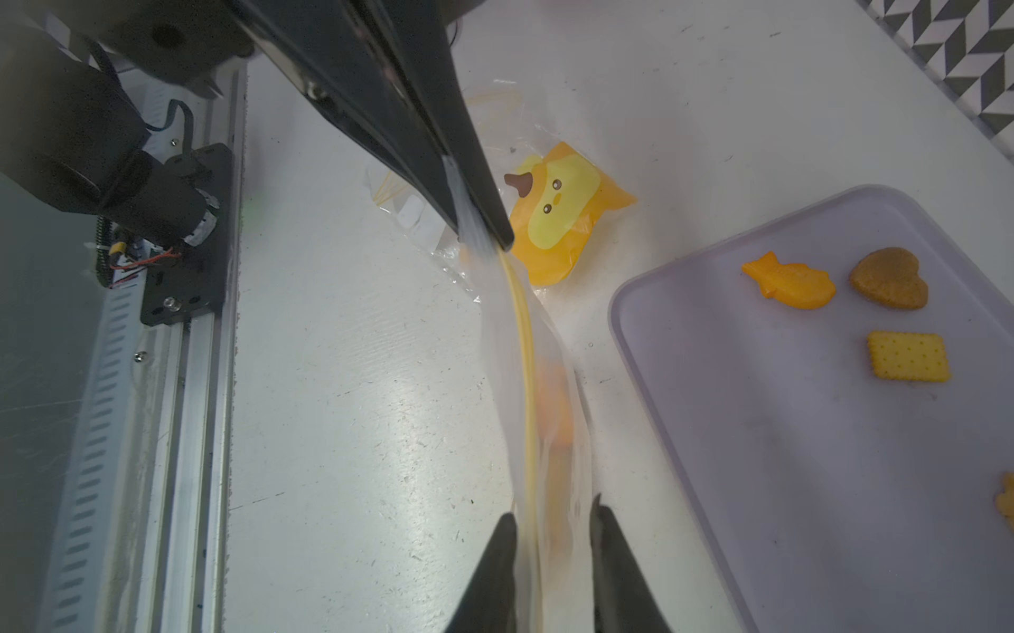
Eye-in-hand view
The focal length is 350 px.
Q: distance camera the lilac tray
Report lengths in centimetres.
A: 24.4 centimetres
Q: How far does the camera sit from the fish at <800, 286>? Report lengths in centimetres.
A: 28.0 centimetres
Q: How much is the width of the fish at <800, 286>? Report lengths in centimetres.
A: 3.4 centimetres
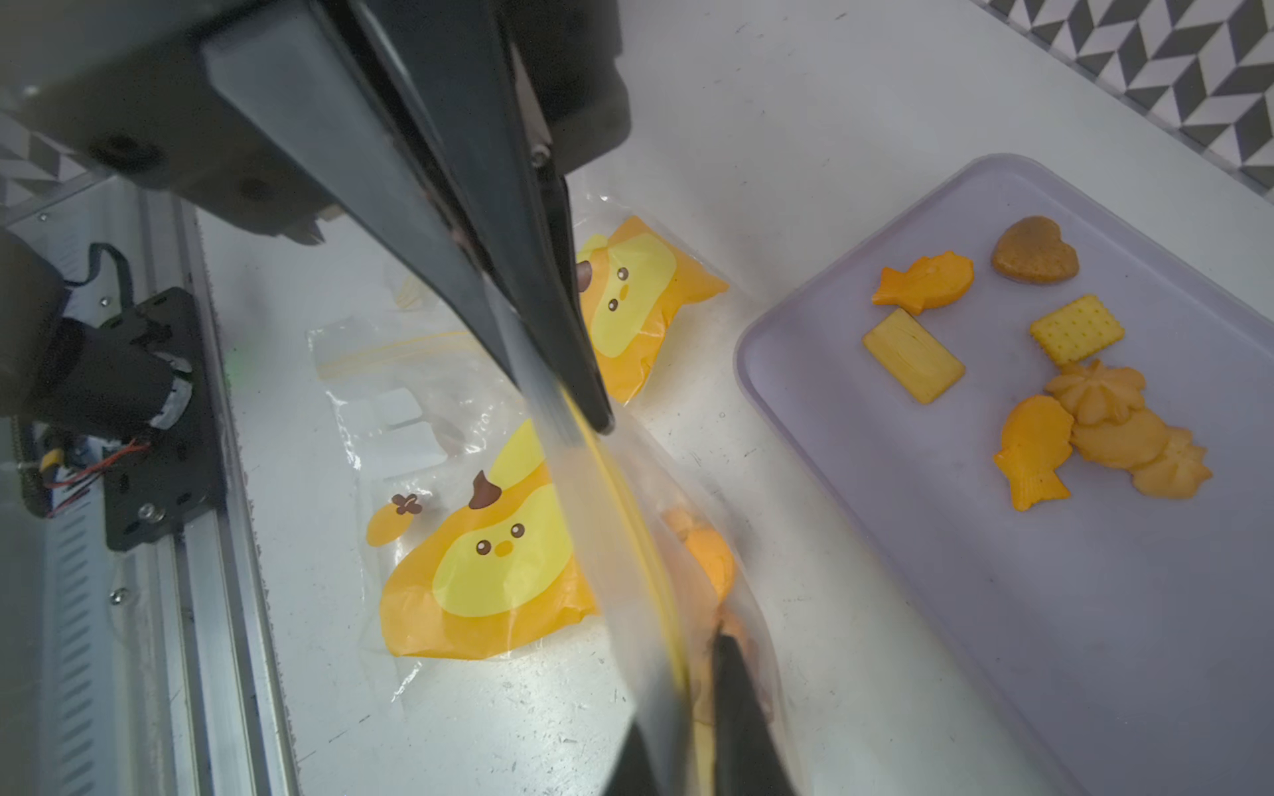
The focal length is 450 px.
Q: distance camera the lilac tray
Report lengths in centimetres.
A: 23.5 centimetres
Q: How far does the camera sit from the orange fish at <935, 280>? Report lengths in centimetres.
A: 30.1 centimetres
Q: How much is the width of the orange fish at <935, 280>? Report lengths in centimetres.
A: 3.4 centimetres
